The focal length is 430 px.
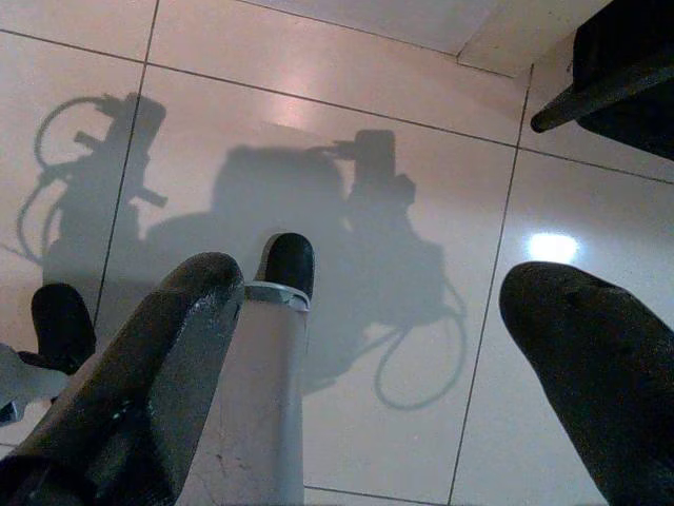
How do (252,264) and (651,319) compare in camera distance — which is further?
(252,264)

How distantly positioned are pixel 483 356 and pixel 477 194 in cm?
25.0

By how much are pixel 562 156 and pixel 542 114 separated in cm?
7.7

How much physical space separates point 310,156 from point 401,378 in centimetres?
36.1

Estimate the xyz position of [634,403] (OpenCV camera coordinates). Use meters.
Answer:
(0.044, 0.023, 0.063)

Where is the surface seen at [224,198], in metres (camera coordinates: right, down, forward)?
(-0.163, -0.071, 0.610)

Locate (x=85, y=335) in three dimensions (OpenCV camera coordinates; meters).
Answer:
(-0.351, 0.121, 0.588)

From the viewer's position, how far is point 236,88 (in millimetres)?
603

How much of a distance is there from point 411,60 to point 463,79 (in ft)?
0.27

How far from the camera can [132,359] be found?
0.06 meters

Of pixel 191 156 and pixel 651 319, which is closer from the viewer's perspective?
pixel 651 319

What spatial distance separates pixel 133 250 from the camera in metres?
0.61

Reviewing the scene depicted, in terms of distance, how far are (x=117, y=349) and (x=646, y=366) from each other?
79 mm

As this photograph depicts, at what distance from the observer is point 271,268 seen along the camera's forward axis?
0.61 meters

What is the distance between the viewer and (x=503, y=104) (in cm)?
63.8

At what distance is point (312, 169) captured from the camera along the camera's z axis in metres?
0.62

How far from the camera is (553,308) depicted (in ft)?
0.27

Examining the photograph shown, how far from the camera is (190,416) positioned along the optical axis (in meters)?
0.07

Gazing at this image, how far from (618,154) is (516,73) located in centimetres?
20.6

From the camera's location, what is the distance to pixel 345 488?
65.0 cm

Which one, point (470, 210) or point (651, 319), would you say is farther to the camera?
point (470, 210)
